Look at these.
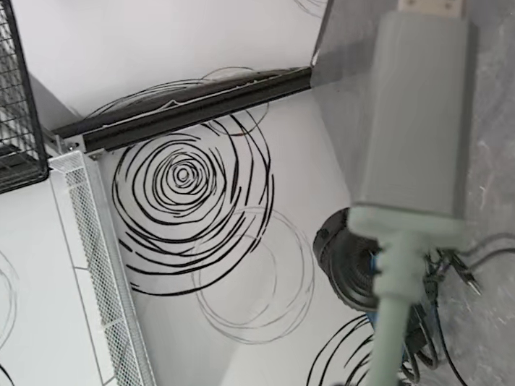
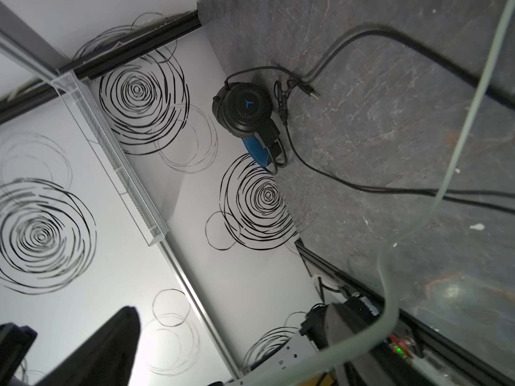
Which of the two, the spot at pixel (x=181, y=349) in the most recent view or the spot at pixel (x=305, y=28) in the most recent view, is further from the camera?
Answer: spot at pixel (x=181, y=349) in the most recent view
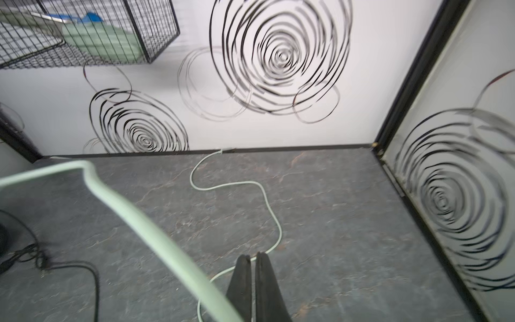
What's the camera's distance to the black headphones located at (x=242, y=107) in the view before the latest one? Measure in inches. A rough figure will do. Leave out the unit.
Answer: 16
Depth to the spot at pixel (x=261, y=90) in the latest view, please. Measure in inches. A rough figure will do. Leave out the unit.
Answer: 19
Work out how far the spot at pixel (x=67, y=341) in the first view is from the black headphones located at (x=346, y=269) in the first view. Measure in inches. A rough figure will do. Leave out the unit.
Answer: 18
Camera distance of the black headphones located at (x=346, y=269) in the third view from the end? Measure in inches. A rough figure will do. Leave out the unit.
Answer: 22
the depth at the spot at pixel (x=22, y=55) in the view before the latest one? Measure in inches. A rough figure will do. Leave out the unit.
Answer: 15
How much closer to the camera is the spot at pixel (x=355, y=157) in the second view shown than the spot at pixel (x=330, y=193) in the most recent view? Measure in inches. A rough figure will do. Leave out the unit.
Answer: 5
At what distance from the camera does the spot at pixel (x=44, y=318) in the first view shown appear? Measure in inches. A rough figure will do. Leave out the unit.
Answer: 32
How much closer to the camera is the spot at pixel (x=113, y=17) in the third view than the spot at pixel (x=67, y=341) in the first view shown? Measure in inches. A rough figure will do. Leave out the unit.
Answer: 17
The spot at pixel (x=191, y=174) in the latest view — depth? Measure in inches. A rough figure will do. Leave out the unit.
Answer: 20
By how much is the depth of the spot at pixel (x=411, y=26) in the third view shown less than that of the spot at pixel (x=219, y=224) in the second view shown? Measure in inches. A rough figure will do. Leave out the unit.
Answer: 13
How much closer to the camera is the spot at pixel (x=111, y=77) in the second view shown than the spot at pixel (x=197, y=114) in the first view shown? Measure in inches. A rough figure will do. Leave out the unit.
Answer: 11
